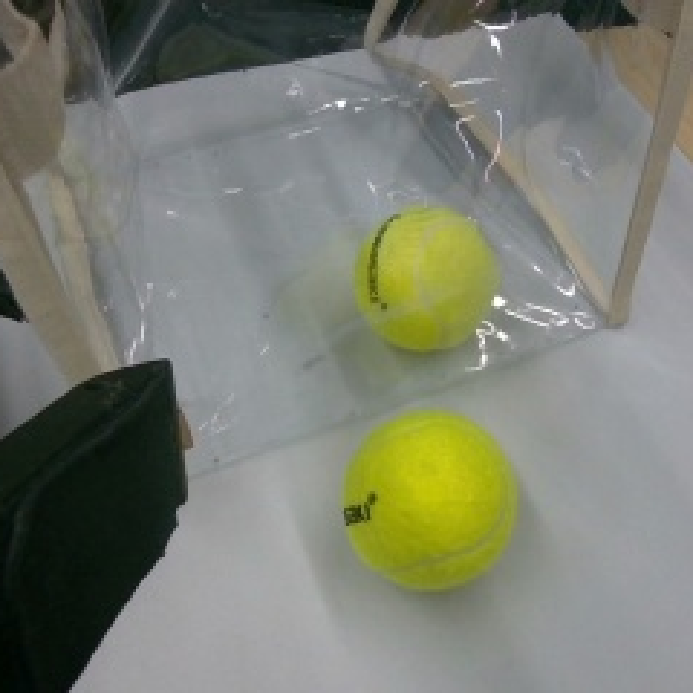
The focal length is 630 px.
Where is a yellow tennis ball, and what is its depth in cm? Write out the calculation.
Location: (428, 495)
Endpoints: (428, 411), (428, 590)
Apparent span = 590 - 411 = 179 px
Real span ≈ 6.3 cm
Depth = focal length * real span / apparent span = 630 * 6.3 / 179 = 22.2 cm
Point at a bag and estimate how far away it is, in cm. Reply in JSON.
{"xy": [197, 140], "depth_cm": 37.6}
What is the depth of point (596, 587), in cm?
25.9
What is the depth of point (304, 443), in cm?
28.3
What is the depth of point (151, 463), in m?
0.077
